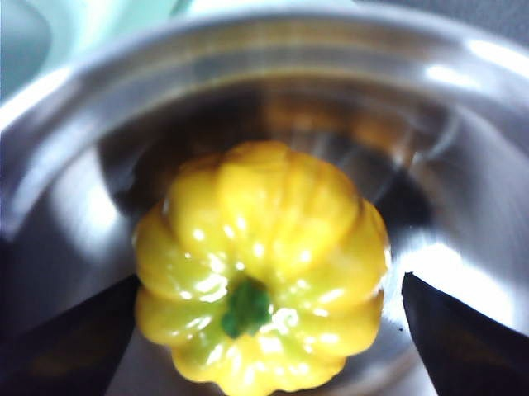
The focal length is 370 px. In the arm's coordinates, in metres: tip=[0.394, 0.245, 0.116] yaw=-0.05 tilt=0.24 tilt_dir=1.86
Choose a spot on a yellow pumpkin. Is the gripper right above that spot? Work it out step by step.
Yellow pumpkin: at (264, 256)
Going straight down, the gripper lands at: (274, 286)
Error right in the image ≈ -0.001 m
Error up in the image ≈ 0.019 m
Image right, in the arm's axes = (cos(yaw), sin(yaw)) = (cos(-0.05), sin(-0.05)) = (0.999, -0.050)
Image up, in the arm's axes = (-sin(yaw), cos(yaw)) = (0.050, 0.999)
Move = error right · image right + error up · image up = -0.001 · (0.999, -0.050) + 0.019 · (0.050, 0.999) = (0.000, 0.019) m
Target = tip + move = (0.394, 0.245) + (0.000, 0.019) = (0.394, 0.264) m
Length of the move = √(0.000² + 0.019²) = 0.019 m
Lined up (within 0.02 m)? 0.019 < 0.02, so yes
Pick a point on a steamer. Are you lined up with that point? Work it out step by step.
Steamer: at (273, 67)
Going straight down, the gripper lands at: (274, 286)
Error right in the image ≈ -0.003 m
Error up in the image ≈ 0.072 m
Image right, in the arm's axes = (cos(yaw), sin(yaw)) = (cos(-0.05), sin(-0.05)) = (0.999, -0.050)
Image up, in the arm's axes = (-sin(yaw), cos(yaw)) = (0.050, 0.999)
Move = error right · image right + error up · image up = -0.003 · (0.999, -0.050) + 0.072 · (0.050, 0.999) = (0.001, 0.072) m
Target = tip + move = (0.394, 0.245) + (0.001, 0.072) = (0.395, 0.317) m
Length of the move = √(0.001² + 0.072²) = 0.072 m
Lined up (within 0.02 m)? 0.072 ≥ 0.02, so no
